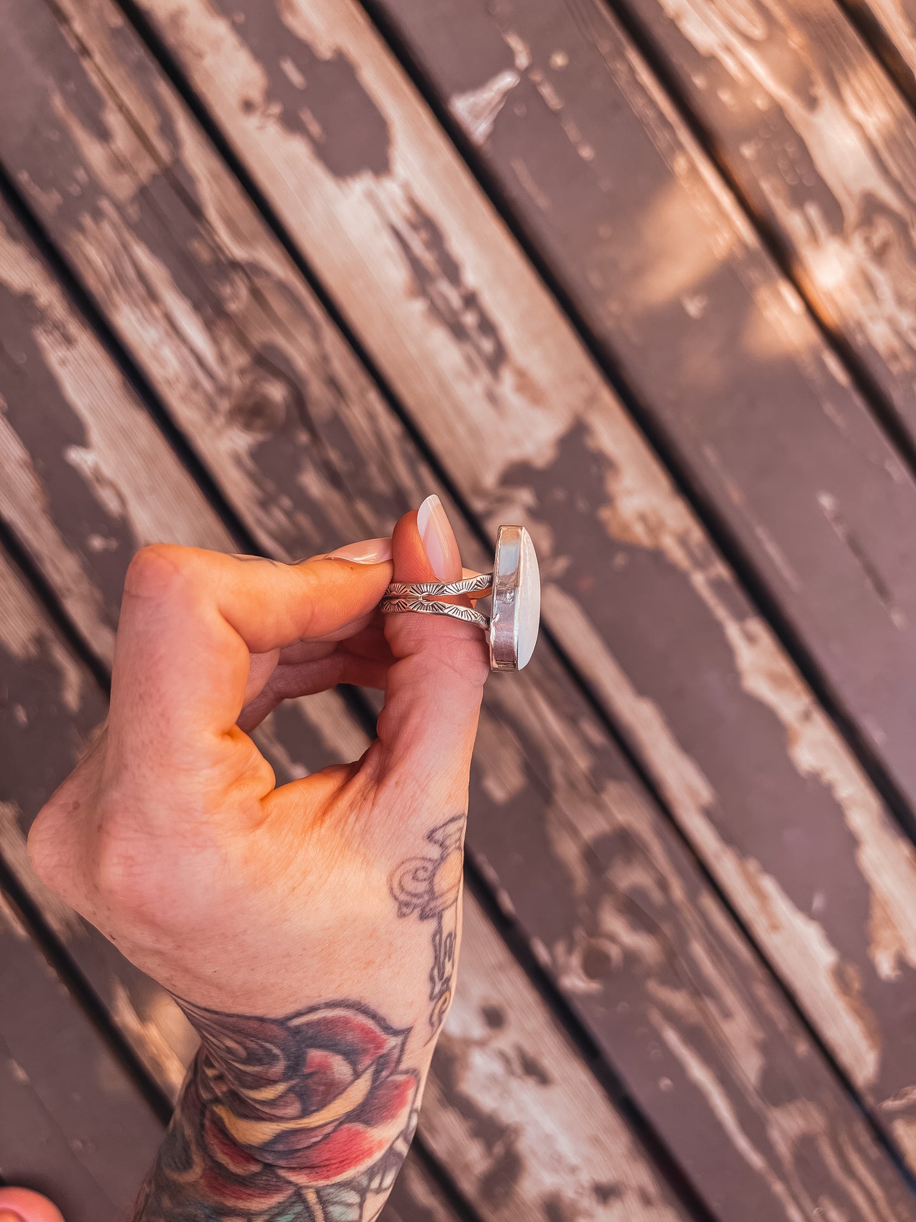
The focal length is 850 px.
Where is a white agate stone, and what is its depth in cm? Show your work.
Pixel: (528, 602)
Edge pixels: (525, 665), (527, 531)
Apparent size = sqrt((527 - 525)^2 + (665 - 531)^2) = 134 px
Physical size: about 2.6 cm
Distance from the camera = focal length * physical size / apparent size = 850 * 2.6 / 134 = 16.5 cm
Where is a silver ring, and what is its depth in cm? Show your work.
Pixel: (504, 597)
Edge pixels: (381, 600), (540, 599)
Apparent size = sqrt((540 - 381)^2 + (600 - 599)^2) = 159 px
Physical size: about 2.9 cm
Distance from the camera = focal length * physical size / apparent size = 850 * 2.9 / 159 = 15.5 cm
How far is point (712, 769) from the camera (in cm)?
22.3
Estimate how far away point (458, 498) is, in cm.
21.8
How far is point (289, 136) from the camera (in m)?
0.209
